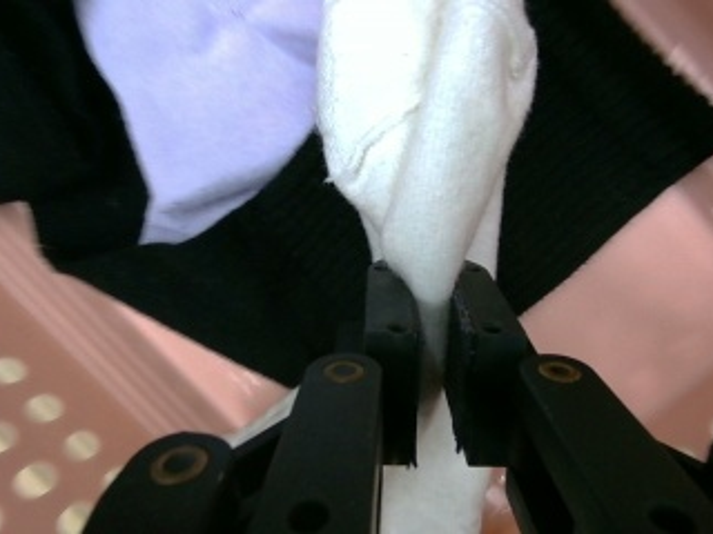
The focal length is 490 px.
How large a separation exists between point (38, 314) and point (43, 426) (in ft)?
0.12

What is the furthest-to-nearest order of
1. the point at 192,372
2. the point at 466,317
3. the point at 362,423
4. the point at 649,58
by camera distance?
the point at 192,372 > the point at 649,58 > the point at 466,317 > the point at 362,423

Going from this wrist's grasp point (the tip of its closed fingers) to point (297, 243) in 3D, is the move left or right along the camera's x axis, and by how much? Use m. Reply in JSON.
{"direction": "left", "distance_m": 0.029}

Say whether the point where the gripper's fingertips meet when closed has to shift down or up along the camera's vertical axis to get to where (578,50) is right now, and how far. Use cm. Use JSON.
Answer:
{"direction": "up", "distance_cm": 5.9}

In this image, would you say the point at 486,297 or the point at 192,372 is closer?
the point at 486,297

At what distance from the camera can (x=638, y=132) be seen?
11.1 centimetres

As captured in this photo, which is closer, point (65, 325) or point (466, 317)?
point (466, 317)

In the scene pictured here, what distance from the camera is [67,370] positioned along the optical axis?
5.97 inches

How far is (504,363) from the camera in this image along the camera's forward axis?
76 millimetres

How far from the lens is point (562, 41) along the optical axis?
11.0 cm

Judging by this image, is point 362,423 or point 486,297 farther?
point 486,297

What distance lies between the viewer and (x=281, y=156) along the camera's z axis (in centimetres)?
12.0

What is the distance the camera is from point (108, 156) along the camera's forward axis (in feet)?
0.43

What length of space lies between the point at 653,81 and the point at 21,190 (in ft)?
0.54

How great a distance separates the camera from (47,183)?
0.436ft

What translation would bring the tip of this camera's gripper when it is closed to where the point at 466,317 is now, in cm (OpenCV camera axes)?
(0.5, 0.0, -3.0)

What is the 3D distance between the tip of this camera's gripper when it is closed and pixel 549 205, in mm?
42

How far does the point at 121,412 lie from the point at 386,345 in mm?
114

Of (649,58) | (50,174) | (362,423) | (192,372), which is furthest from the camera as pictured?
(192,372)

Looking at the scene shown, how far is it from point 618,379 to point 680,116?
0.07 meters

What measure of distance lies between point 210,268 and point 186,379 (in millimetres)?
54

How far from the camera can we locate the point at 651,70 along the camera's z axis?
0.355 feet

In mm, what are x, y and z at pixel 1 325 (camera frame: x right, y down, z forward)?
(-105, 17, 147)

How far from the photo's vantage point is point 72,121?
0.407ft

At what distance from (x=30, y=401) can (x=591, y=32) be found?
0.17 metres

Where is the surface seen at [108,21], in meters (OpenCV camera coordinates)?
(-0.061, -0.061, 0.122)

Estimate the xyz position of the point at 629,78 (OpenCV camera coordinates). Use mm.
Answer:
(64, -44, 109)
